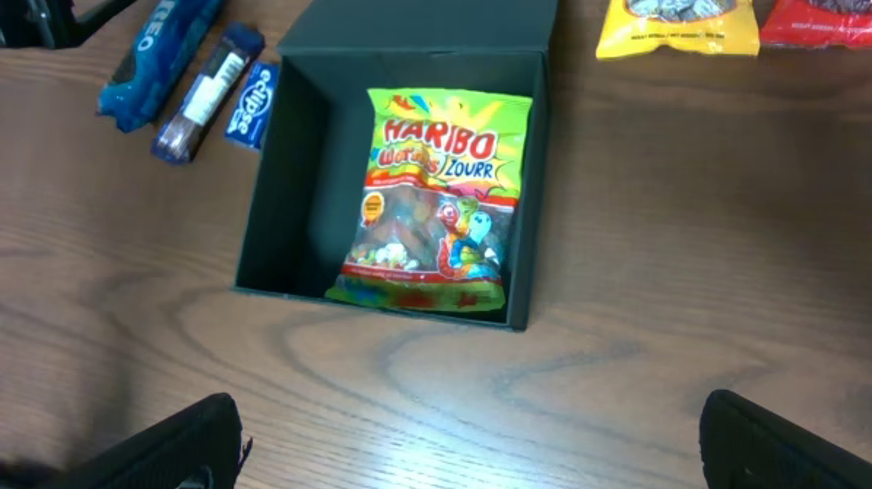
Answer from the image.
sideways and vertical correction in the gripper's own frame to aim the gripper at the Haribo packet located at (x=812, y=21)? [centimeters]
Right by 23.9 cm / up by 8.5 cm
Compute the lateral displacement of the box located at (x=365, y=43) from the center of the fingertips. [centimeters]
Left by 7.1 cm
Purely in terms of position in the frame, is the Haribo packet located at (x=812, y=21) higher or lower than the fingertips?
Higher
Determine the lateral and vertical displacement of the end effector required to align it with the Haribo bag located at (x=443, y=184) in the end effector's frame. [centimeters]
Left by 1.8 cm / down by 3.2 cm
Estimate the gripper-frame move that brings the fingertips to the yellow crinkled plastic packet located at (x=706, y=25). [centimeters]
Right by 17.3 cm / up by 8.3 cm / forward by 30.6 cm
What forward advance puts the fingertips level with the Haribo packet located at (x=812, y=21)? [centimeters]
29.1 cm
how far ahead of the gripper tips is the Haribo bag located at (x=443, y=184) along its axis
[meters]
0.291 m
